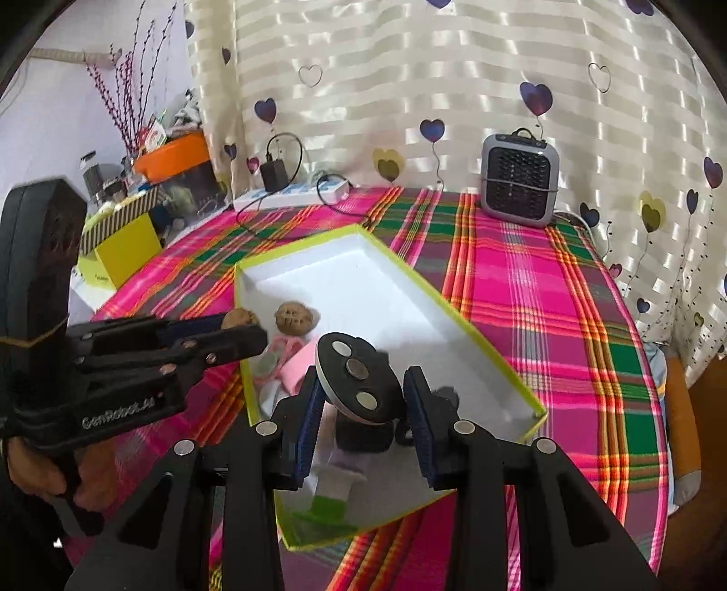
What is the depth value of the spot at <373, 242>, in mm? Roughly is fine. Just the number.
Answer: 291
does the camera sit more than 170 millimetres from the spot at <529, 224>
Return a boolean.
Answer: True
Which would the camera see as farther away: the spot at <371, 200> or the spot at <277, 460>?
Answer: spot at <371, 200>
How far is the spot at <306, 230> from the spot at <371, 200>, in mm? Roughly is fine. Just the number.
Answer: 146
Next, the distance between the spot at <394, 121> and the spot at <469, 365>. Report lengths in mm. Roughly is fine. Just the number.
Answer: 452
Straight-line distance, the spot at <373, 242> to the spot at <529, 224>, in mm? Roughly is fine. Just the number.
Answer: 249
between the spot at <469, 365> and the spot at <394, 121> which is further from camera
Answer: spot at <394, 121>
Report the depth value at the spot at <306, 230>. Report lengths in mm. Roughly is fine. Just the number.
Answer: 412
